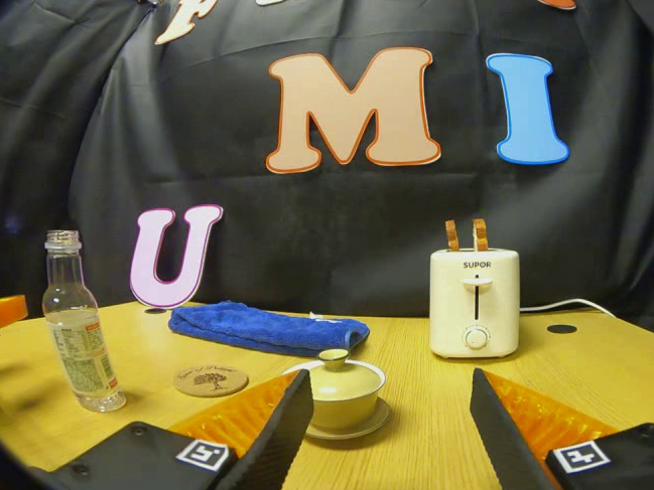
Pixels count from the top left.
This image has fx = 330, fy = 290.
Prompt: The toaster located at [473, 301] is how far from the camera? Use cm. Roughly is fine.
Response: It's roughly 39 centimetres from the lens.

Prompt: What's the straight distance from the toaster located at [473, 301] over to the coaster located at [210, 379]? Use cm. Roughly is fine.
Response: 36 centimetres or so.

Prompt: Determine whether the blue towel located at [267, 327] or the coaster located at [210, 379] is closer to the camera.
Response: The coaster is nearer the lens.

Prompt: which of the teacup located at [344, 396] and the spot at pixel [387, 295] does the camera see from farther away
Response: The spot at pixel [387, 295] is further away.

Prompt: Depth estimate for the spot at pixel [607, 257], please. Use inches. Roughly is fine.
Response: The camera is 20 inches from the spot at pixel [607, 257].

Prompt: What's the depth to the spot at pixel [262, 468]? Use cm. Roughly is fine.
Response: About 7 centimetres from the camera.

